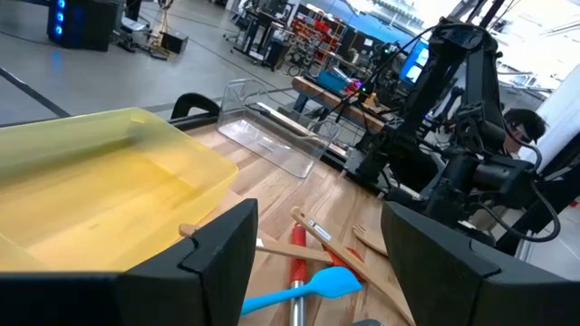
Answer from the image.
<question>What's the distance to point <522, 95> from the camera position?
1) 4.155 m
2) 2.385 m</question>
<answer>1</answer>
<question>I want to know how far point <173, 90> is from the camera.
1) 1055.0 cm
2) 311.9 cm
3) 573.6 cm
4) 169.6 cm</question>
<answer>2</answer>
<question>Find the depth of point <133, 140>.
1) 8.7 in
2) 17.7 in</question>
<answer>2</answer>
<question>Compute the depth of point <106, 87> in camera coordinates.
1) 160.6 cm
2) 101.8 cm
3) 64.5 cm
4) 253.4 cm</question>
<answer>4</answer>
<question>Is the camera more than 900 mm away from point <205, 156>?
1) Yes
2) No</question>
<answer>2</answer>
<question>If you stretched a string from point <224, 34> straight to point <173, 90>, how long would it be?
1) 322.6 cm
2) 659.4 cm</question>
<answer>1</answer>
